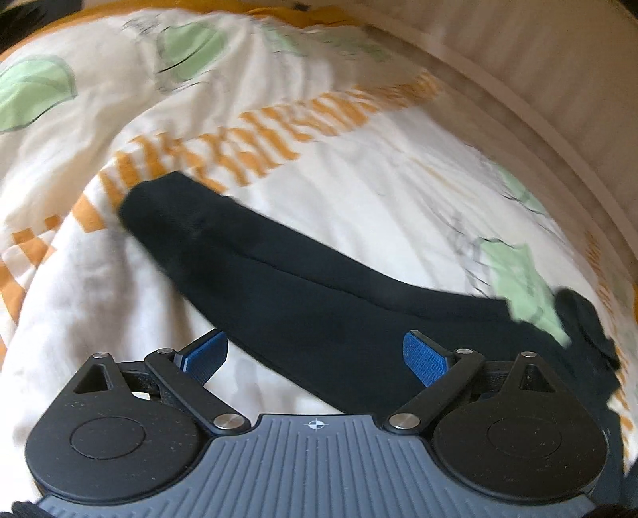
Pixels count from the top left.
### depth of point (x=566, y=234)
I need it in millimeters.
It's about 638 millimeters away.

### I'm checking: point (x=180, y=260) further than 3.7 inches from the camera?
yep

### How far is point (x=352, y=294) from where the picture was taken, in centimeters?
Estimated at 22.2 centimeters.

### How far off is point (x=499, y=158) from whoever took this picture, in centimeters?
73.5 centimeters.

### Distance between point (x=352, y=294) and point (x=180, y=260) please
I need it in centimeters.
About 12.6 centimeters.

